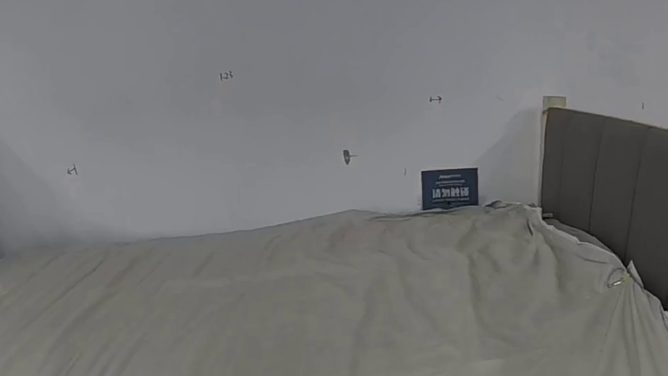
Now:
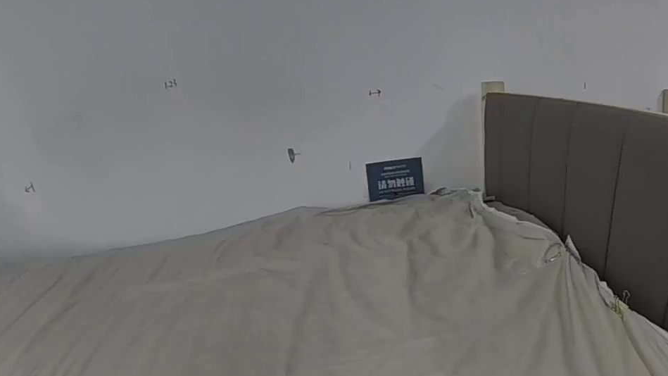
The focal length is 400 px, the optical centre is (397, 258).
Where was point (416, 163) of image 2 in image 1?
[472, 173]
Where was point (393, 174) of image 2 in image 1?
[448, 184]
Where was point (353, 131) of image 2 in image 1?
[410, 137]
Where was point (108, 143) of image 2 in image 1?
[158, 132]
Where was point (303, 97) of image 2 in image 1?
[362, 99]
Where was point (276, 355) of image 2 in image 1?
[336, 367]
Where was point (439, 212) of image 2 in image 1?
[496, 227]
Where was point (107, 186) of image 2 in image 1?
[153, 174]
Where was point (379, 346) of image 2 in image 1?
[444, 364]
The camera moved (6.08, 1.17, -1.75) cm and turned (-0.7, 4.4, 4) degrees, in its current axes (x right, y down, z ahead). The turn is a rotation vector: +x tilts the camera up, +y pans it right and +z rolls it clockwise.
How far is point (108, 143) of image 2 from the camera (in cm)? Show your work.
In image 1: (158, 132)
Lens distortion: too large to triangulate
Depth by eye ≈ 102.6 cm
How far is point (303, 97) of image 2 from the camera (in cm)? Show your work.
In image 1: (362, 99)
Lens distortion: too large to triangulate
Depth by eye ≈ 111.0 cm
